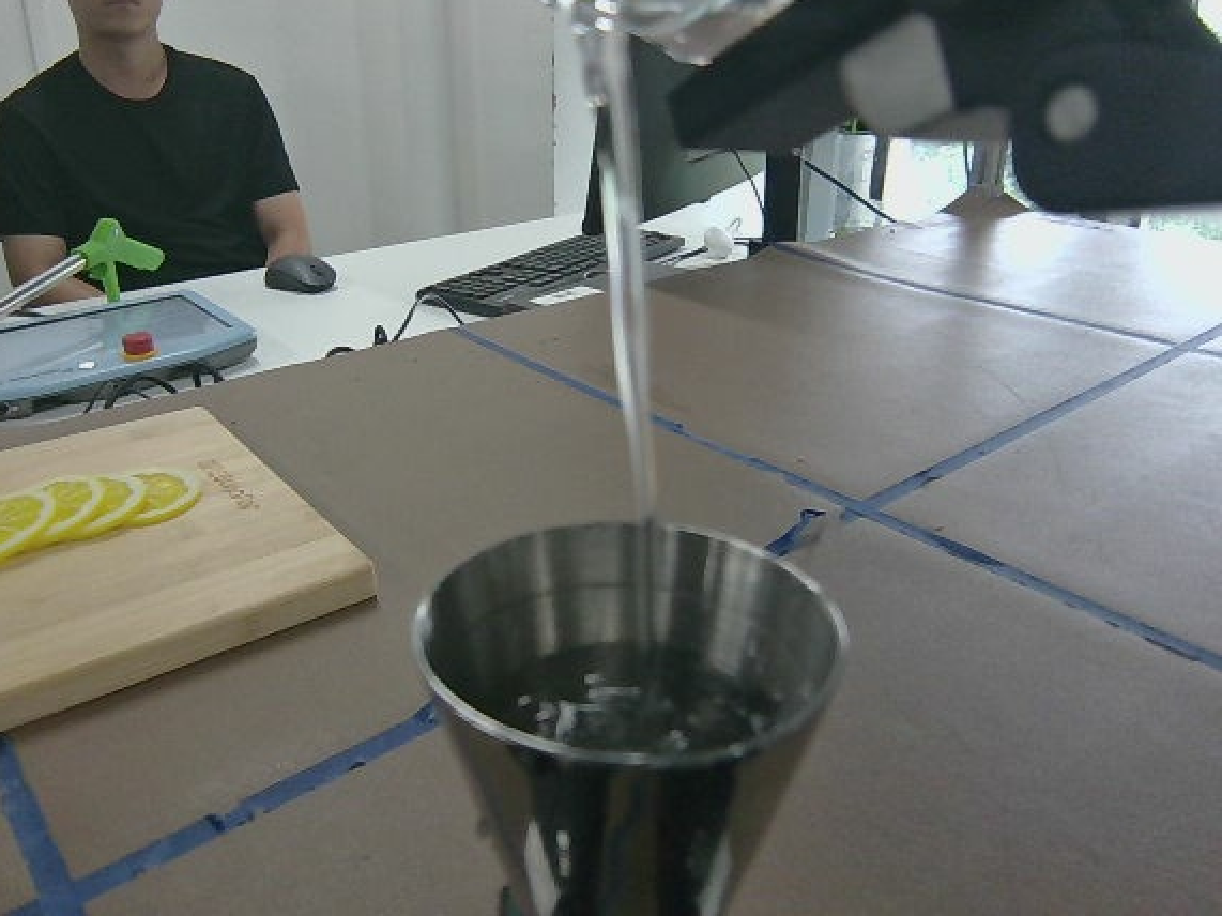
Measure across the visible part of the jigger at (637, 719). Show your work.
Actual span ≈ 3.7 cm
Edge pixels: (444, 719), (816, 719)
Apparent span = 816 - 444 = 372 px
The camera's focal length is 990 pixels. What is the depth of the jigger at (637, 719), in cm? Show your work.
Distance = focal length · actual span / apparent span = 990 · 3.7 / 372 = 9.8 cm
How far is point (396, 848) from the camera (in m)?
0.317
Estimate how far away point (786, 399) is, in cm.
66.4
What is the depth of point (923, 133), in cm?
10.5
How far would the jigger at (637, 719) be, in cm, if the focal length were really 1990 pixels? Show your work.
Distance = focal length · actual span / apparent span = 1990 · 3.7 / 372 = 19.8 cm
